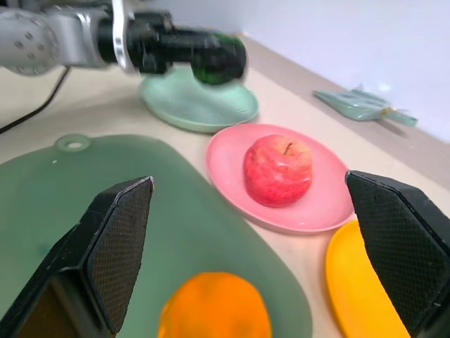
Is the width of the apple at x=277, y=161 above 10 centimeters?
Nope

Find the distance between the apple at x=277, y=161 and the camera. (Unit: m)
0.282

